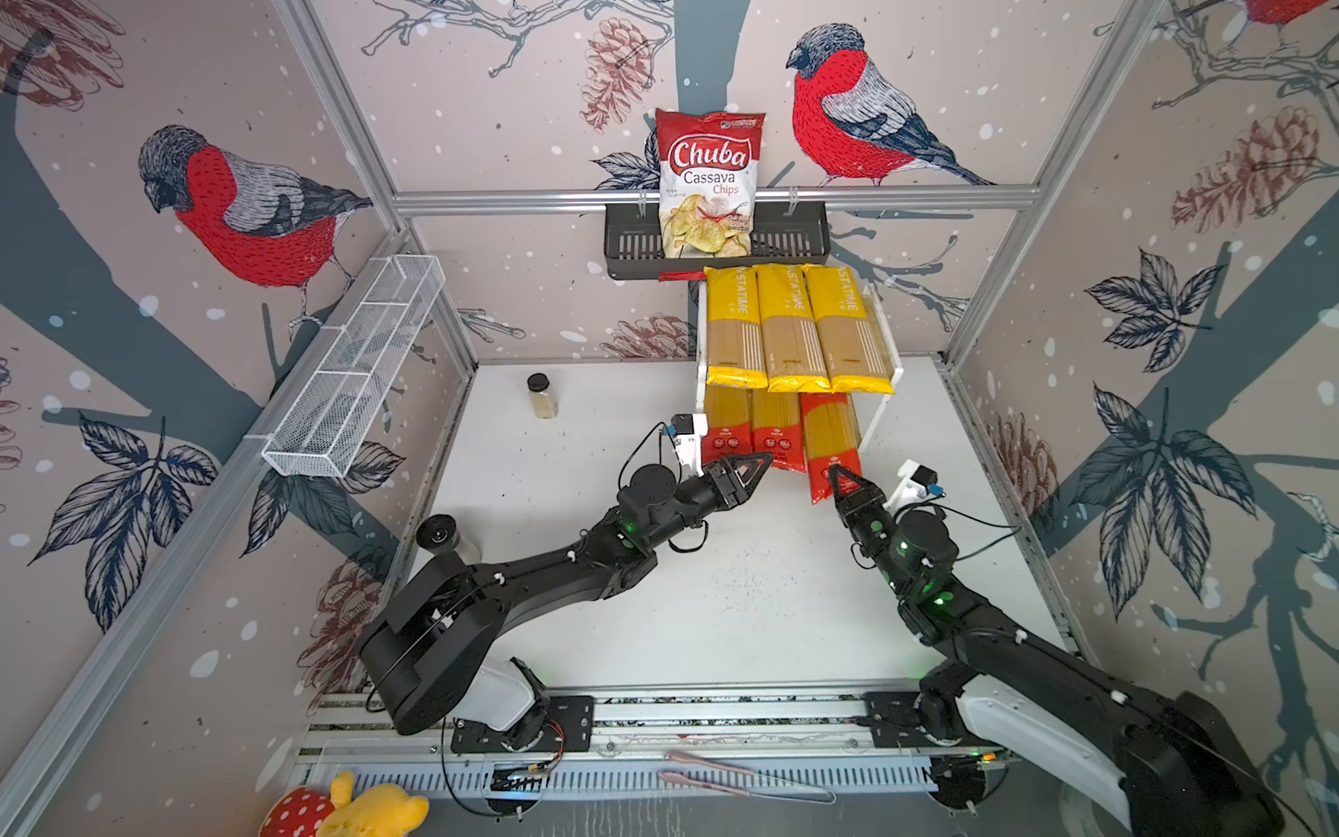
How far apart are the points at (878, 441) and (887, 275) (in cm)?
36.8
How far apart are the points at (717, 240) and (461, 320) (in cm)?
66.1
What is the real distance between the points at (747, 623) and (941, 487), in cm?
37.8
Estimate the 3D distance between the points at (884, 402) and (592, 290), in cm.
66.7
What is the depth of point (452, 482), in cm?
103.2
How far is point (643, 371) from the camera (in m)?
1.259
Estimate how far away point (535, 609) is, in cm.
50.8
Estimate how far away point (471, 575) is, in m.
0.475
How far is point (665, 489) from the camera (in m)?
0.607
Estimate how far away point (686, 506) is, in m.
0.672
